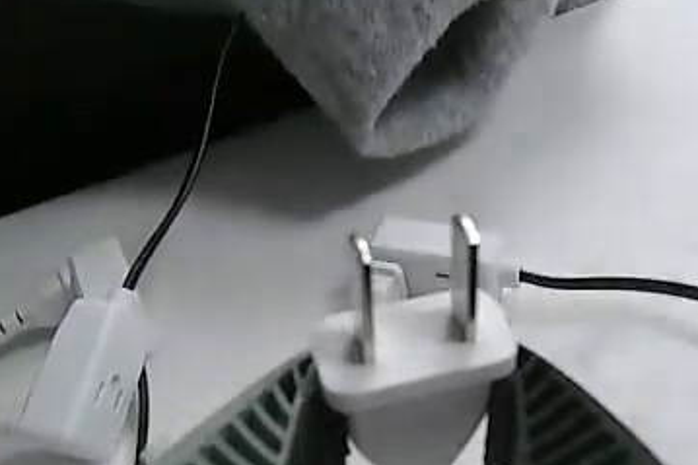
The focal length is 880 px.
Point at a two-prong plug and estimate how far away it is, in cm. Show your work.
Location: (411, 368)
Endpoints: (337, 408), (516, 347)
Size in pixels = √((516 - 337)² + (408 - 347)²) = 189 px
Physical size ≈ 2.4 cm
Distance = focal length × physical size / size in pixels = 880 × 2.4 / 189 = 11.2 cm
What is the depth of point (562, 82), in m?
0.408
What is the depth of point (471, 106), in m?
0.381
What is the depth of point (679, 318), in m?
0.289
